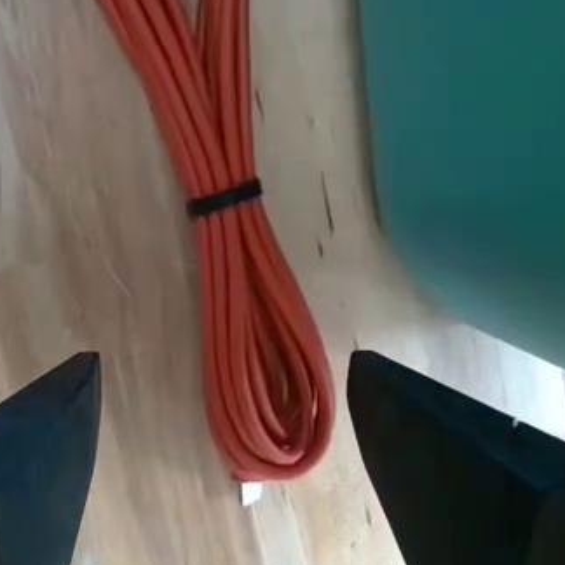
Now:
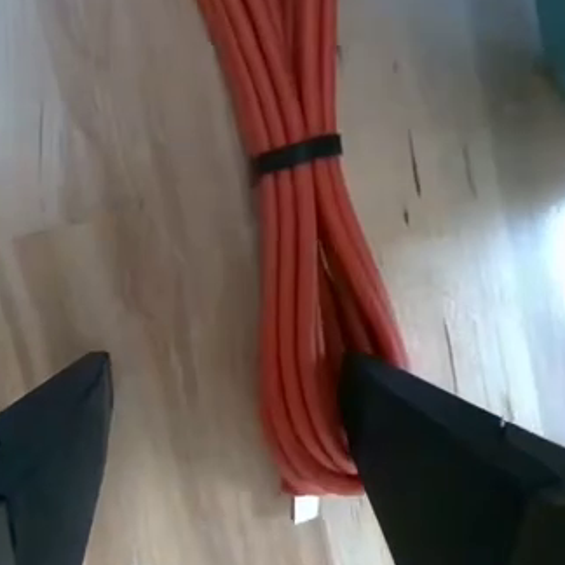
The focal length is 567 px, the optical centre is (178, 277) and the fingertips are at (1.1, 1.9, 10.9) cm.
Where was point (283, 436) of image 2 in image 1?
[225, 433]
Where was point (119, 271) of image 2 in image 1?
[71, 303]
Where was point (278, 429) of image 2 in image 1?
[220, 428]
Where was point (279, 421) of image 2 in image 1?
[221, 420]
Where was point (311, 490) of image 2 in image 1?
[253, 478]
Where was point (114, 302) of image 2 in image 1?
[66, 331]
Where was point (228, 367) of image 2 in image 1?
[167, 378]
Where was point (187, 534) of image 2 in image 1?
[131, 521]
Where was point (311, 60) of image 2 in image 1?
[231, 119]
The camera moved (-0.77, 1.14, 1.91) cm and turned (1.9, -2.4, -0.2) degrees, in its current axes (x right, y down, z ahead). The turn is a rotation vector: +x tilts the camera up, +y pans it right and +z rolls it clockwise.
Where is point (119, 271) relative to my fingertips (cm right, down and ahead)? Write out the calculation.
Match in image 1: (71, 303)
Lens distortion: small
Without the rotation = (71, 303) rotated by (-1.9, 2.4, 0.2) degrees = (95, 321)
Shift in y = 321 - 271 = 50 px
Pixels from centre = 321 - 277 = 44 px
Depth = (focal length * move down - pixels from centre * move ahead) / shift = (567 * 1.14 - 44 * 1.91) / 50 = (646.38 - 84.04) / 50 = 562.34 / 50 = 11.2 cm
Right of the camera = (x - centre x) * depth / focal length = (119 - 178) * 11.2 / 567 = -1.2 cm
Down from the camera = (y - centre y) * depth / focal length = (271 - 277) * 11.2 / 567 = -0.1 cm
Offset = (right, down, depth) - fingertips = (-1.2, -0.1, 11.2) - (1.1, 1.9, 10.9) = (-2.3, -2.0, 0.3) cm
Between the fingers? maybe
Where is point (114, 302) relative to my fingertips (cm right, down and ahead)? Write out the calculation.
Match in image 1: (66, 331)
Lens distortion: small
Without the rotation = (66, 331) rotated by (-1.9, 2.4, 0.2) degrees = (90, 349)
Shift in y = 349 - 302 = 47 px
Pixels from centre = 349 - 277 = 72 px
Depth = (focal length * move down - pixels from centre * move ahead) / shift = (567 * 1.14 - 72 * 1.91) / 47 = (646.38 - 137.52) / 47 = 508.86 / 47 = 10.8 cm
Right of the camera = (x - centre x) * depth / focal length = (114 - 178) * 10.8 / 567 = -1.2 cm
Down from the camera = (y - centre y) * depth / focal length = (302 - 277) * 10.8 / 567 = 0.5 cm
Offset = (right, down, depth) - fingertips = (-1.2, 0.5, 10.8) - (1.1, 1.9, 10.9) = (-2.3, -1.4, -0.1) cm
Between the fingers? maybe
